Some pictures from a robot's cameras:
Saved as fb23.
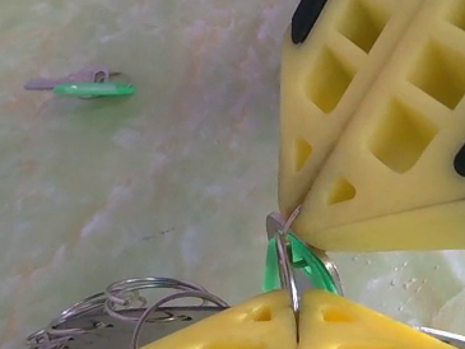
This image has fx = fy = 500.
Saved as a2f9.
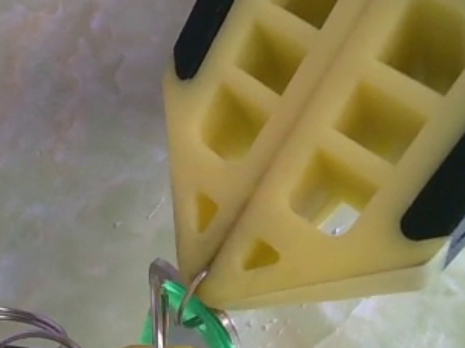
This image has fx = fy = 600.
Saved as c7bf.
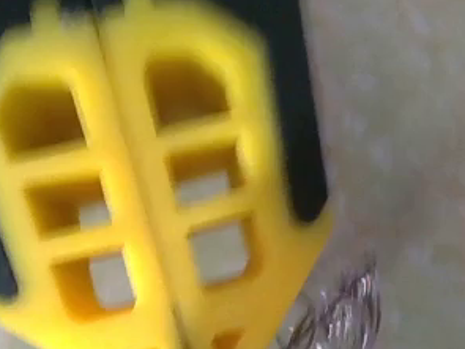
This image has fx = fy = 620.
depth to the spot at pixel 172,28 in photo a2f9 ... 14.2 in
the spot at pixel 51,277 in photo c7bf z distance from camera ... 3.4 in
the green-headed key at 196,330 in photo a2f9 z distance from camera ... 4.3 in
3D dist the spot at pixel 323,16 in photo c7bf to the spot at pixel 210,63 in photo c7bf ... 12.2 in
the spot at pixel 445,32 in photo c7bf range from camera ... 15.0 in
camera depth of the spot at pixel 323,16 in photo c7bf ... 14.9 in
